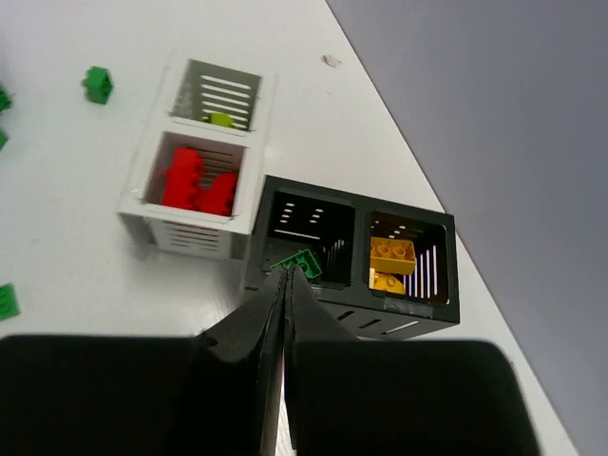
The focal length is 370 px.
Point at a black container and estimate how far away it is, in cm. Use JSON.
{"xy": [330, 222], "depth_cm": 37.6}
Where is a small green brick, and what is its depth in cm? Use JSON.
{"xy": [9, 309], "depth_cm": 35.6}
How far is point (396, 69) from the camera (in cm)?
54.4
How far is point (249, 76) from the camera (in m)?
0.38
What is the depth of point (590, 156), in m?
0.34
